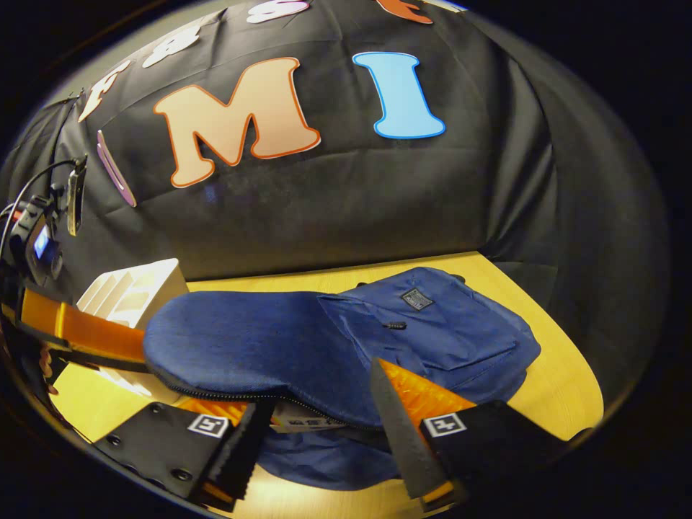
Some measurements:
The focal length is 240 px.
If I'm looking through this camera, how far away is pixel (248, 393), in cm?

approximately 8.5 centimetres

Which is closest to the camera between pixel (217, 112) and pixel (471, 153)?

pixel (217, 112)

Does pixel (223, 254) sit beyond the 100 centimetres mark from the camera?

nope

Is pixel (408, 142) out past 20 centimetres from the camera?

yep

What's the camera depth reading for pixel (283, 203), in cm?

approximately 52.9 centimetres

